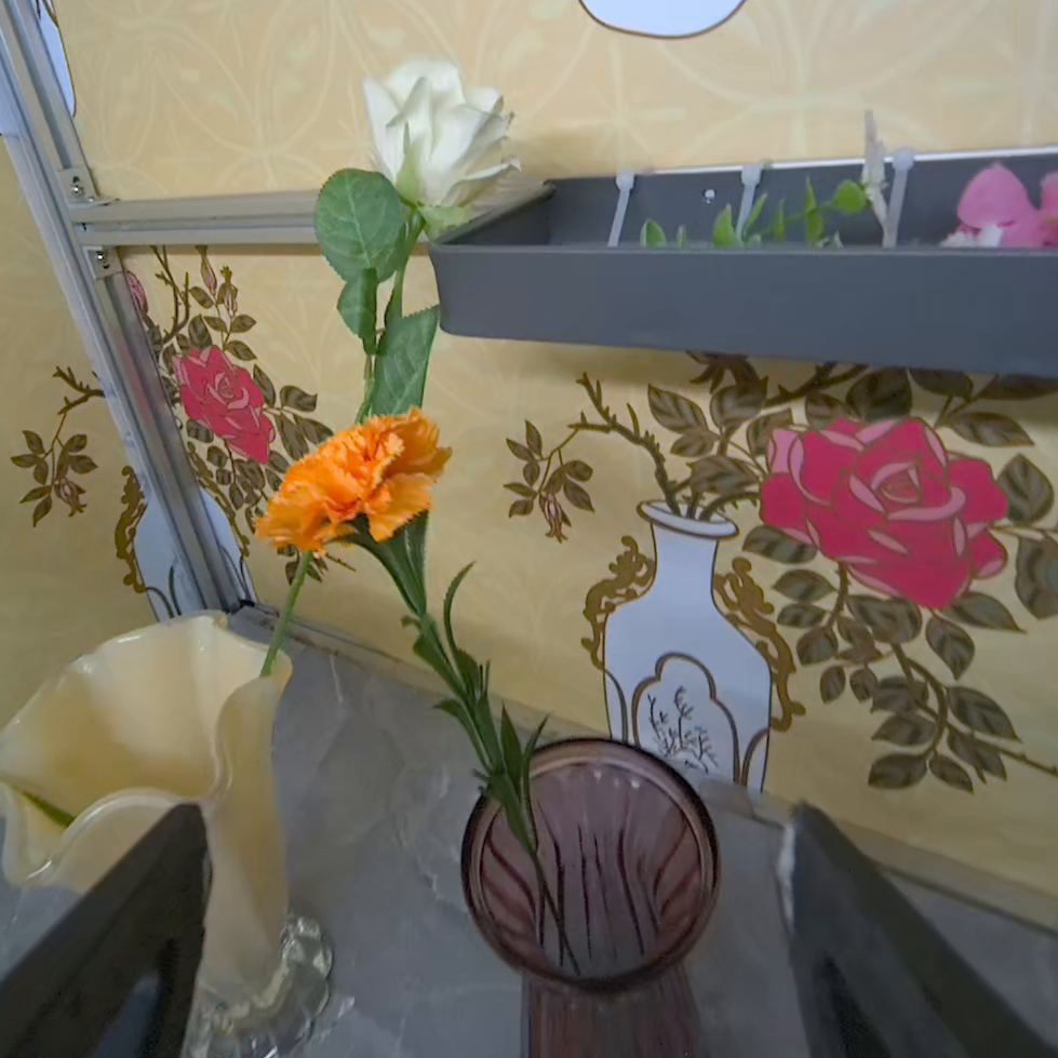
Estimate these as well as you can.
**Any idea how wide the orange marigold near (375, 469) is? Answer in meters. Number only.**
0.039

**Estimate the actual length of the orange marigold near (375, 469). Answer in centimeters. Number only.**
7.0

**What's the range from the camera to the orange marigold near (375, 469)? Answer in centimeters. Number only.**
26.2

